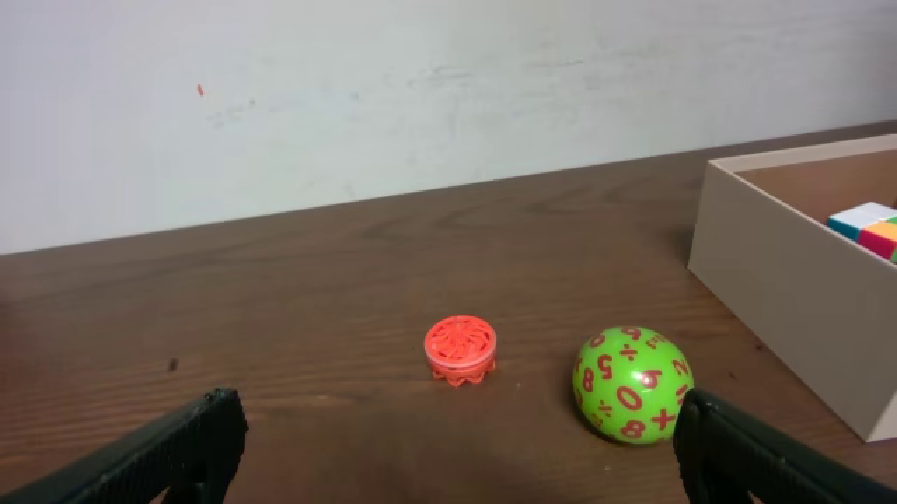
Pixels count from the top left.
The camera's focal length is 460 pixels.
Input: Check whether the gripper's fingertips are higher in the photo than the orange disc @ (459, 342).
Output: no
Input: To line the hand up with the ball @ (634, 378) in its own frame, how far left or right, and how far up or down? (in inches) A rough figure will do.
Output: right by 4 inches and down by 4 inches
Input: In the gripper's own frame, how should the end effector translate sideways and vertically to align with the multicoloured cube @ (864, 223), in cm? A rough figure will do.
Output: right by 28 centimetres and down by 4 centimetres
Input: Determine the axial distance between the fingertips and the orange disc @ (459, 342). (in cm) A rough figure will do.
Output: 19 centimetres
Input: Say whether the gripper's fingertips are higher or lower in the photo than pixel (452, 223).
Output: lower
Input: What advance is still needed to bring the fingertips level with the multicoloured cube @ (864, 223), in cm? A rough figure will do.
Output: 21 centimetres
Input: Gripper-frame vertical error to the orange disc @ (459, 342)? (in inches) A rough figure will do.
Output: down by 5 inches
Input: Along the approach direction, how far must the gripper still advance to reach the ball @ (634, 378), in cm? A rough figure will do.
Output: 11 centimetres
